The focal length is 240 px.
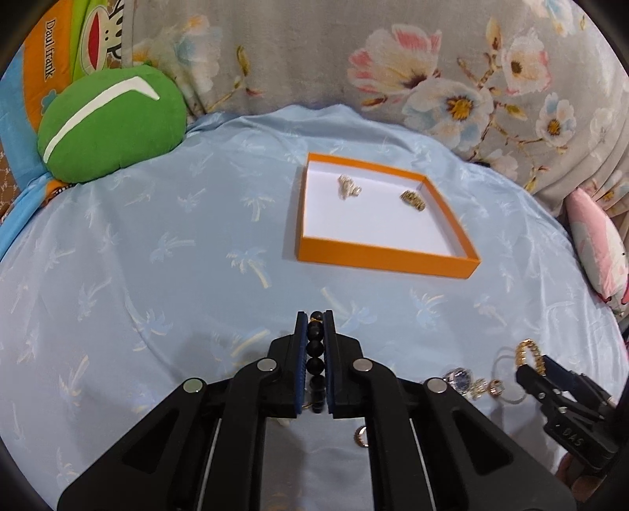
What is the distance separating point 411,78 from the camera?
1.217 feet

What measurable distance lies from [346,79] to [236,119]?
0.817ft

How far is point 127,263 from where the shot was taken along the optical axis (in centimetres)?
19.0

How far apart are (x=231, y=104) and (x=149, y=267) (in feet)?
1.43

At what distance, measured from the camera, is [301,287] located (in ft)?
0.69

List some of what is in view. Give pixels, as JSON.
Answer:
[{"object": "black beaded bracelet", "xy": [315, 353]}, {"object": "orange cushion", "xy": [46, 51]}]

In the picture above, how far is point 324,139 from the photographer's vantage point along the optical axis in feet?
1.43

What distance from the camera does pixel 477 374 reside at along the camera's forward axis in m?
0.16

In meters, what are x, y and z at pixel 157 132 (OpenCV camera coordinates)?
(-0.307, -0.239, 0.353)

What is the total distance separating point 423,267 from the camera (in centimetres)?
23.7

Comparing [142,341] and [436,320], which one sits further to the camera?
[436,320]

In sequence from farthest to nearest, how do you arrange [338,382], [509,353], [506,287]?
[506,287] > [509,353] > [338,382]

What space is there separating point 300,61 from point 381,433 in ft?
1.78

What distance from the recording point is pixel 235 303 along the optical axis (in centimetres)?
18.8

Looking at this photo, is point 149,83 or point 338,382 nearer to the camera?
point 338,382

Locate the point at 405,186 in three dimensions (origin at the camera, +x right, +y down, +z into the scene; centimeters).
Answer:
(15.7, -12.0, 38.6)

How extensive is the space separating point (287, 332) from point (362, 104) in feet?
1.58

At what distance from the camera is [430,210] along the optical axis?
346mm
